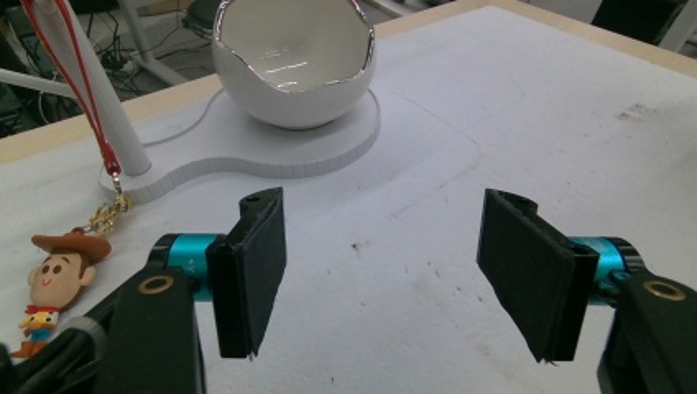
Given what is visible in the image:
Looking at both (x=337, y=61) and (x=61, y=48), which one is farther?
(x=337, y=61)

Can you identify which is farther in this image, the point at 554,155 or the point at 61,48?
the point at 554,155

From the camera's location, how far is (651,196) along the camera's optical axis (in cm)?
29.3

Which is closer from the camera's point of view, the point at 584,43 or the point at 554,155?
the point at 554,155

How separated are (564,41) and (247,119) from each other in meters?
0.455

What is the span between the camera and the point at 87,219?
0.263 meters

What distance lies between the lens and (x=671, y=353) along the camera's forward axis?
51 mm

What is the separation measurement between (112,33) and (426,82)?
71.59 inches

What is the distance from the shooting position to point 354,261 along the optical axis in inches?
9.59

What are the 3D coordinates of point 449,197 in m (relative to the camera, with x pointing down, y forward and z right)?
(0.001, 0.286, 0.081)

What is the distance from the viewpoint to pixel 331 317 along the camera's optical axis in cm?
21.6

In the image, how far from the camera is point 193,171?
292mm

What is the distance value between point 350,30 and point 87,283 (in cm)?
27.6

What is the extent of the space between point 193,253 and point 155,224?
0.696ft

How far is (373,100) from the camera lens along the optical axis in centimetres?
35.7

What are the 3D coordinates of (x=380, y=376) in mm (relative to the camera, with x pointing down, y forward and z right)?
(98, 194, 17)

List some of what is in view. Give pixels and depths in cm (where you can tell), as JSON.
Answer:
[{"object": "keychain", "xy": [51, 284], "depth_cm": 20.5}, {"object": "gold chain", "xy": [110, 215]}, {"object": "red cord", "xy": [107, 153]}]

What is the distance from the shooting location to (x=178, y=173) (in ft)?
0.937
